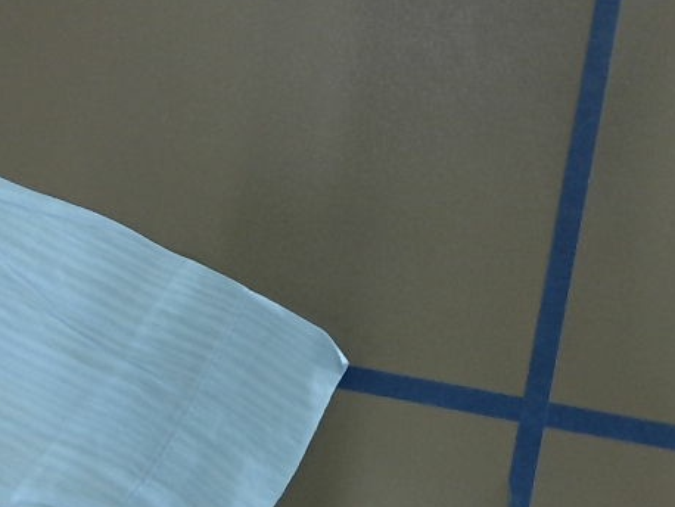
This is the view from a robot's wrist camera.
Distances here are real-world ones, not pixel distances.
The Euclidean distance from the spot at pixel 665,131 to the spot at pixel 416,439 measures sixteen centimetres.
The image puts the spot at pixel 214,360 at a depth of twenty-seven centimetres.
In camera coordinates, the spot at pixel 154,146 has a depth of twenty-eight centimetres.
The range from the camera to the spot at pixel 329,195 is twenty-eight centimetres.
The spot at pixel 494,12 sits twenty-eight centimetres from the camera.
